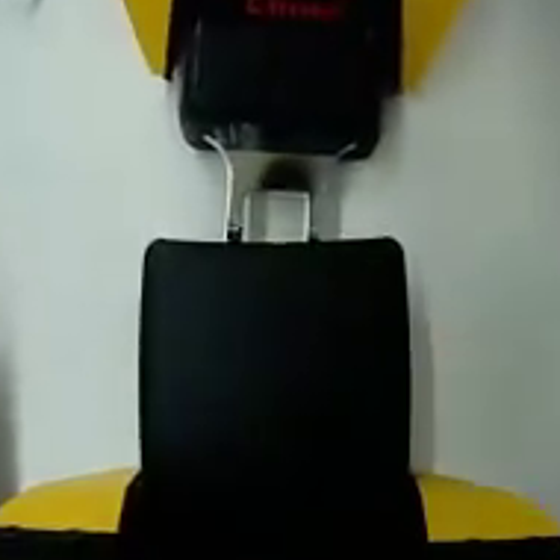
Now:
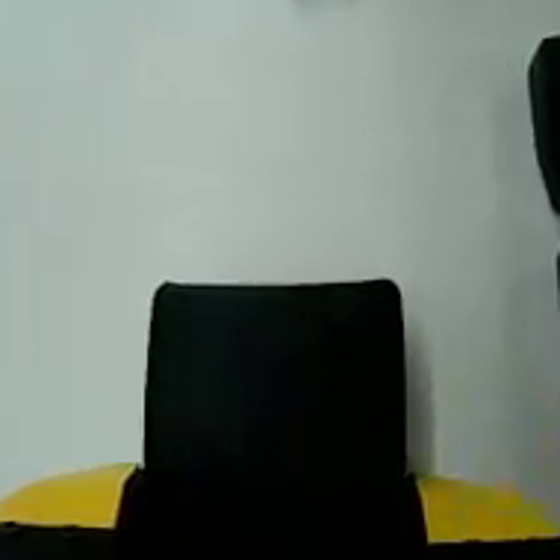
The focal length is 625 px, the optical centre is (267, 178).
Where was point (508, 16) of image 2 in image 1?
out of view
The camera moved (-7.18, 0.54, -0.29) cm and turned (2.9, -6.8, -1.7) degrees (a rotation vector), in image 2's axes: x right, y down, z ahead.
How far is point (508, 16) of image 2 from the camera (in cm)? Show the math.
Match in image 1: out of view, so can't triangulate
Depth ≈ 18.9 cm
